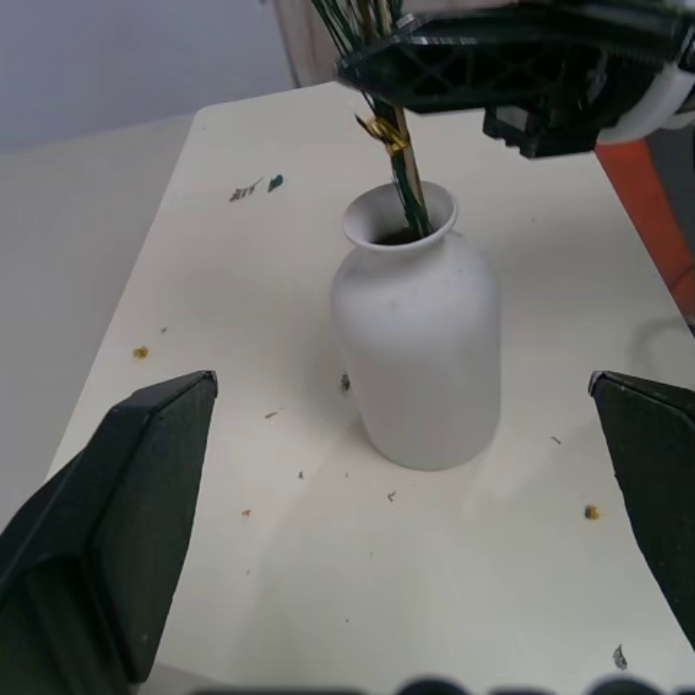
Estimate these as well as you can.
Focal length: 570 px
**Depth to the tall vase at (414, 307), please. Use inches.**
9.2 in

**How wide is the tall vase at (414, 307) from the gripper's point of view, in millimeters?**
72 mm

